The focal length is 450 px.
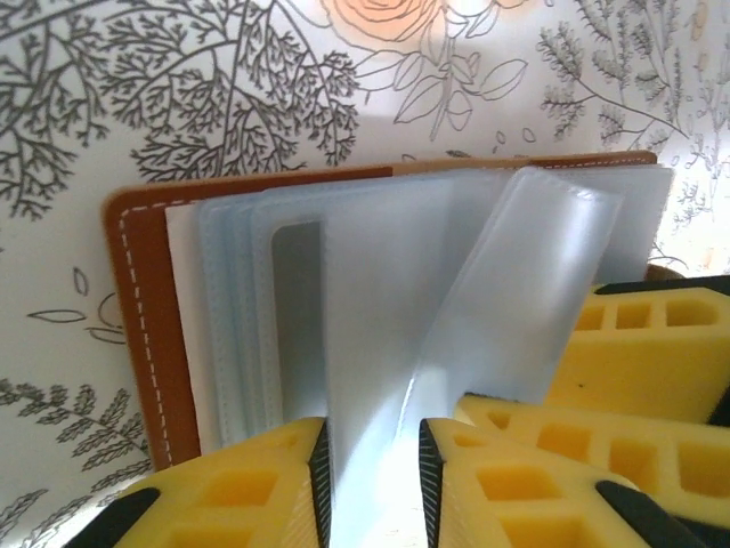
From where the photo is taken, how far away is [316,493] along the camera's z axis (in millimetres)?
79

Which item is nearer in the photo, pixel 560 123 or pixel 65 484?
pixel 65 484

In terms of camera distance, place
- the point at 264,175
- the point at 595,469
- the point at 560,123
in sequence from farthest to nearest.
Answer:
the point at 560,123 → the point at 264,175 → the point at 595,469

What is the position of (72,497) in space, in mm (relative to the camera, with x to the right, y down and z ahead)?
(-57, 43, 85)

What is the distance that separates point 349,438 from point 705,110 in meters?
0.22

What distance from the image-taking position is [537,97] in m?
0.13

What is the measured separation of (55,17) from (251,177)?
0.122 ft

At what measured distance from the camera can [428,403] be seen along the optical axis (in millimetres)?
119

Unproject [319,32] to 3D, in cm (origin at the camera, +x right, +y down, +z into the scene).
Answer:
(-1.0, -4.9, 8.9)

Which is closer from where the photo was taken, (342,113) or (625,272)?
(342,113)

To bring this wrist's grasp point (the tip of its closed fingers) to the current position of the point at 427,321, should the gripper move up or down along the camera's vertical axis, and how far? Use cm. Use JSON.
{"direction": "up", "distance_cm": 2.2}

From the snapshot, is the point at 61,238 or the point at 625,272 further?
the point at 625,272

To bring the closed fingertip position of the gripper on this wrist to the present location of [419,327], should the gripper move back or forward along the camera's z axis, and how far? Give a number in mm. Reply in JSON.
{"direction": "forward", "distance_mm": 21}

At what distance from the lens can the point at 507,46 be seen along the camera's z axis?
0.12m

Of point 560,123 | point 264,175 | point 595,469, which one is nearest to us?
point 595,469

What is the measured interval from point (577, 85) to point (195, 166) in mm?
124

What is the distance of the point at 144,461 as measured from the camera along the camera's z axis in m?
0.09

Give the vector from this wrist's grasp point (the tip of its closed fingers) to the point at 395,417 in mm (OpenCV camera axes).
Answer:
(5, 4, 27)

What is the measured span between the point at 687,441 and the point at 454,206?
0.07 m

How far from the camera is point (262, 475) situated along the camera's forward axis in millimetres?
69

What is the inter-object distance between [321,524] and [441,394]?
45 millimetres

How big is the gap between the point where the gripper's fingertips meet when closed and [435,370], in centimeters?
2.9

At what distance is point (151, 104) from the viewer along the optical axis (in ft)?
0.25

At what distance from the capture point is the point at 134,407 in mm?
87

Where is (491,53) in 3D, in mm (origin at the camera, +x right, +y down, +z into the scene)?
(33, -59, 118)

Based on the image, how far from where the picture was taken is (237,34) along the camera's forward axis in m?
0.08

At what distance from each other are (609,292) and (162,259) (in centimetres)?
11.4
